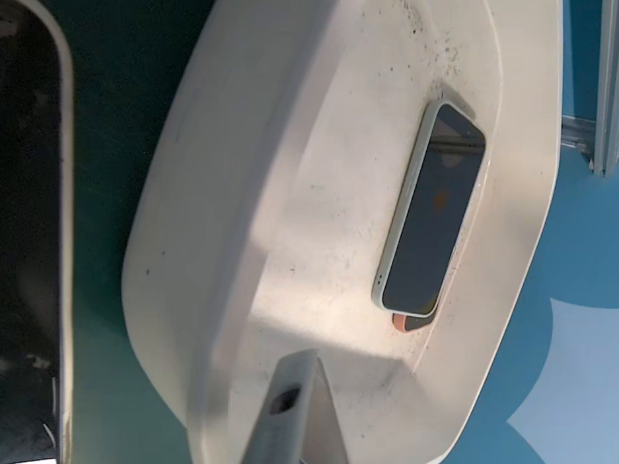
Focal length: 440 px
Give the pixel coordinates of the storage box. x=263, y=157
Which has the larger distance to the camera, pixel x=296, y=138 or pixel x=123, y=230? Tell me briefly. Probably pixel x=123, y=230.
Okay, pixel x=467, y=229 versus pixel x=322, y=242: which one's closer to the camera? Tell me briefly. Should be pixel x=322, y=242.
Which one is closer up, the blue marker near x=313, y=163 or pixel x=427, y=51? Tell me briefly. I can't spot any blue marker.
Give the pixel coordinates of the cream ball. This image doesn't seem to have a cream ball in it.
